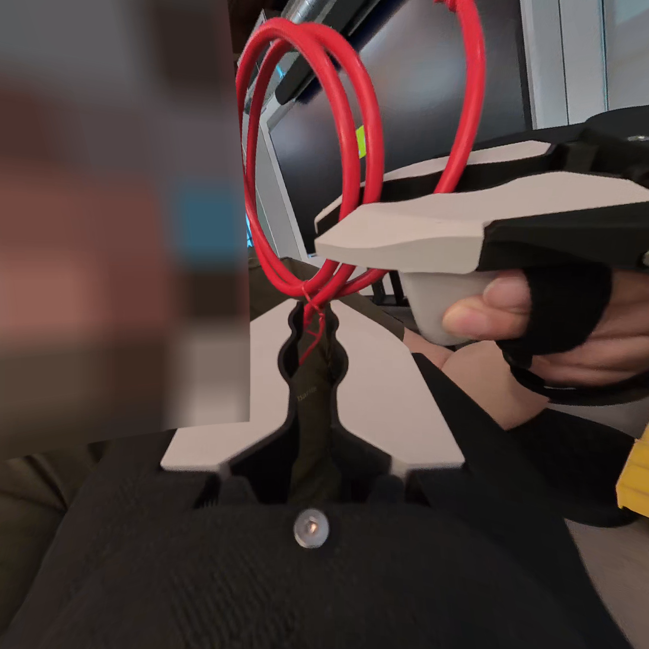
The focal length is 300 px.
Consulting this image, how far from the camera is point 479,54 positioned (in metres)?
0.100

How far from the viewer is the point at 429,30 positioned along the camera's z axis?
1.147 m

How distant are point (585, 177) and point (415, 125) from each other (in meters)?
1.537

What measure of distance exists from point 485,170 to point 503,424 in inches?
11.37

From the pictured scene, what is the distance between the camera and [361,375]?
87mm

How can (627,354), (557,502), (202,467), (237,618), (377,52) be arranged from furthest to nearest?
(377,52) > (557,502) > (627,354) > (202,467) > (237,618)

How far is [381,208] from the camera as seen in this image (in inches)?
3.87

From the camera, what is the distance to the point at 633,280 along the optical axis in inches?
3.58

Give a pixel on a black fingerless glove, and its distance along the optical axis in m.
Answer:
(539, 321), 0.096 m

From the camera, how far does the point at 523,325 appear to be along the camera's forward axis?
102mm

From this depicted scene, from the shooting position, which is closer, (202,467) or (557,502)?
(202,467)

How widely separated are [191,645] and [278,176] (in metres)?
4.481

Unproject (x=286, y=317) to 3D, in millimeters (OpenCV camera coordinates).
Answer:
(-15, -3, 112)

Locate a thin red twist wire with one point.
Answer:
(322, 322)

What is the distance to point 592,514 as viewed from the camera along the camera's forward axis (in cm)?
26.1

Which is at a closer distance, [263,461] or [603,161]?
[263,461]

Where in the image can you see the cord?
[365,124]

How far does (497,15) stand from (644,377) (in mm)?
1426

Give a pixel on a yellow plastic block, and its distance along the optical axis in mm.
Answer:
(647,476), 217 mm

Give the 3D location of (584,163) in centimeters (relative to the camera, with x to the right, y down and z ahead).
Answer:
(9.2, -5.7, 10.9)

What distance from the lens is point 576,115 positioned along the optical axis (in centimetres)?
199.5
